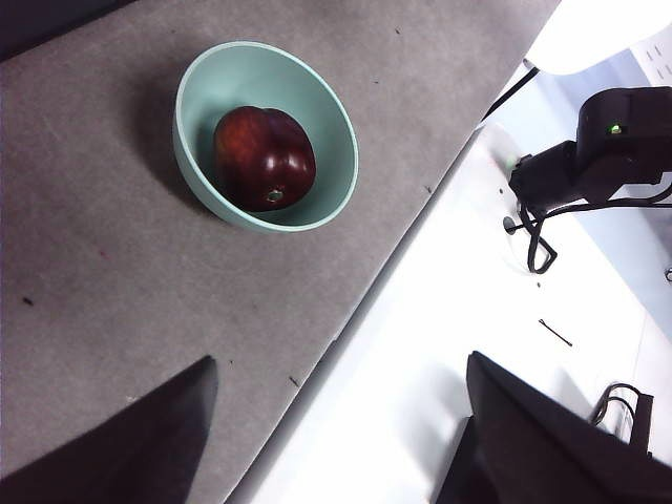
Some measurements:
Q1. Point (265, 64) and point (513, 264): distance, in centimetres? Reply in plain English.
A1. My estimate is 31.4 cm.

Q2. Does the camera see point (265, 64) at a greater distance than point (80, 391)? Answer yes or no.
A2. yes

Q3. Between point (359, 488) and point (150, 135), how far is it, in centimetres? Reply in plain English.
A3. 26.8 cm

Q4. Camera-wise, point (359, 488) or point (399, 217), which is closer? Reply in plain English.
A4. Going with point (359, 488).

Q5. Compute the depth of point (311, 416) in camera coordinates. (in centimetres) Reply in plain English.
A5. Estimated at 31.7 cm.

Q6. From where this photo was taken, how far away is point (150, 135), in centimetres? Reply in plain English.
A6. Estimated at 30.0 cm.

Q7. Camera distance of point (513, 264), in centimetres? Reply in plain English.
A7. The depth is 48.4 cm.

